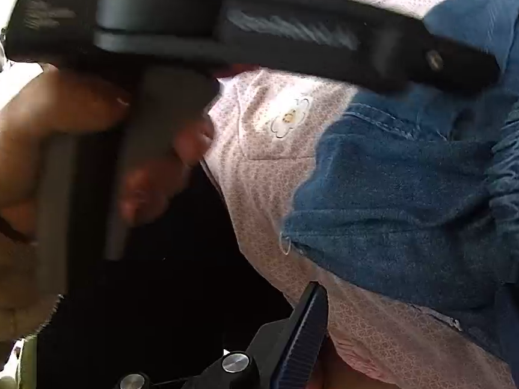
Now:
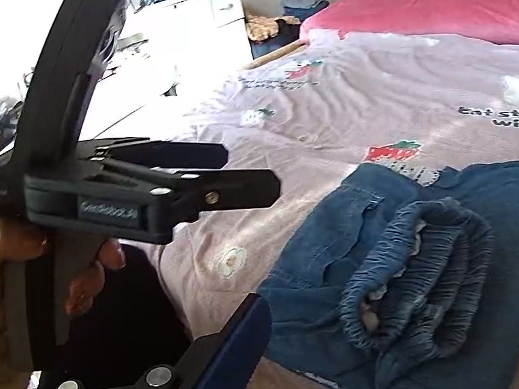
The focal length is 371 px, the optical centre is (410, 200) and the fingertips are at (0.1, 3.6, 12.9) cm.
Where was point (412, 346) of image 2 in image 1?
out of view
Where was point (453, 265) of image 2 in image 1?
out of view
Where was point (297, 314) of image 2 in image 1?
[402, 193]
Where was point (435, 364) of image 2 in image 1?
out of view
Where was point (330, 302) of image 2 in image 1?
[470, 171]
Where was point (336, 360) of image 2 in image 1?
[474, 285]
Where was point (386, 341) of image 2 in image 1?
out of view
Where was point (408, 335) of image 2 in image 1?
out of view
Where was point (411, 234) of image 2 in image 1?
out of view
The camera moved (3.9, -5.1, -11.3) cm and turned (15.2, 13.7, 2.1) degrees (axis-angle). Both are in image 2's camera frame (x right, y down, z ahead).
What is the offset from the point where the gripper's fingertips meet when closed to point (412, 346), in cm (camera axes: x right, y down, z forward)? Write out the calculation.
Same point in image 1: out of view, so can't triangulate
Estimated depth ≈ 20.0 cm
Right of the camera ≈ 0.1 cm
Down from the camera ≈ 8.4 cm
Offset = (right, down, depth) - fingertips = (0.1, 8.4, 20.0) - (0.1, 3.6, 12.9) = (0.0, 4.8, 7.1) cm
Is that point where the fingertips would close? no
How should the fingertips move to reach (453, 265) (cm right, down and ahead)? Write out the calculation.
Same point in image 1: out of view, so can't triangulate
Estimated depth ≈ 22.7 cm
Right of the camera = (x - centre x) * depth / focal length = (453 - 410) * 22.7 / 371 = 2.6 cm
Down from the camera = (y - centre y) * depth / focal length = (265 - 200) * 22.7 / 371 = 4.0 cm
Offset = (right, down, depth) - fingertips = (2.6, 4.0, 22.7) - (0.1, 3.6, 12.9) = (2.5, 0.4, 9.8) cm
Is that point where the fingertips would close? no
